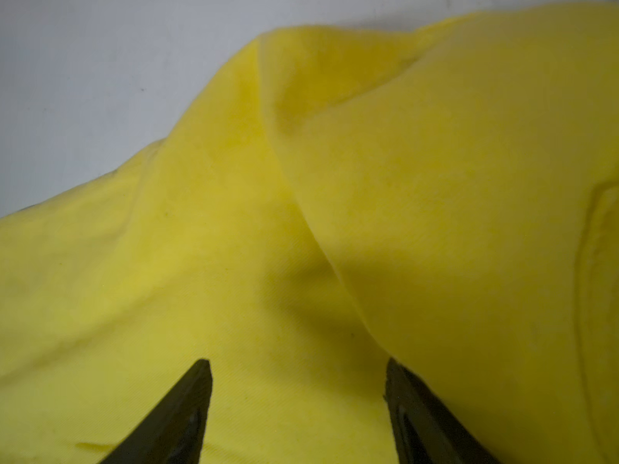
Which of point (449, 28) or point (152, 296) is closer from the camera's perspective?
point (449, 28)

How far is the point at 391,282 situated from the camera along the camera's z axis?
0.107 meters

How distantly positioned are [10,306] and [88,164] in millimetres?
132

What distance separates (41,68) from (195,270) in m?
0.253

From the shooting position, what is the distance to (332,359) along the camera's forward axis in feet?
0.389

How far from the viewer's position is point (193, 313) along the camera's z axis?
140 mm

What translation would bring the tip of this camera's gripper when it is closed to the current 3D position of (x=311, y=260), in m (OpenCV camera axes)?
(0.007, -0.036, 0.028)

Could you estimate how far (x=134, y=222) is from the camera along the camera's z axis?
0.150 m

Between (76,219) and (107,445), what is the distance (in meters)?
0.143

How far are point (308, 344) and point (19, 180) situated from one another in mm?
289

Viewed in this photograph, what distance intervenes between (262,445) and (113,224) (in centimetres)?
15.4

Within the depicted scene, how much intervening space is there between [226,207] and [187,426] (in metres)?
0.088

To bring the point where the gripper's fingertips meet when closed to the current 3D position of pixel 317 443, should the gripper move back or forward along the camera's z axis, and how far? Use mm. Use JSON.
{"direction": "forward", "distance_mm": 22}

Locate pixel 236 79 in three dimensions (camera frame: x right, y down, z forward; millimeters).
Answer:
(-38, -74, 131)

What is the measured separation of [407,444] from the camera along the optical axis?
82 millimetres

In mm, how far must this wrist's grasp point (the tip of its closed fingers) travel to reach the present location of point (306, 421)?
39

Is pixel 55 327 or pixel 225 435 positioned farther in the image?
pixel 55 327

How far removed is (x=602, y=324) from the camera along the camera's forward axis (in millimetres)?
86

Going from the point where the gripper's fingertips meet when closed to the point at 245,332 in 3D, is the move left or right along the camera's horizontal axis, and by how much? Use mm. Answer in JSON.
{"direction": "left", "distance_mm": 26}

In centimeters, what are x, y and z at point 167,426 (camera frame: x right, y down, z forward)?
(-3.5, 4.5, 6.3)

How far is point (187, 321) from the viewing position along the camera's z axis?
141 mm

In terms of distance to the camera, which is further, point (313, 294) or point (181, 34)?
point (181, 34)

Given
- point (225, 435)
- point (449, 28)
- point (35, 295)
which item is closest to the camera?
point (449, 28)

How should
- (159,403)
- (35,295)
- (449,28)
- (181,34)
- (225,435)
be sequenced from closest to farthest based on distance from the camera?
(159,403) → (449,28) → (225,435) → (181,34) → (35,295)

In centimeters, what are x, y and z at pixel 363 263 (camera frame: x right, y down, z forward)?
(2.2, 1.2, 11.0)

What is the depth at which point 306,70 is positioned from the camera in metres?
0.115

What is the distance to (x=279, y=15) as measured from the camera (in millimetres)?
141
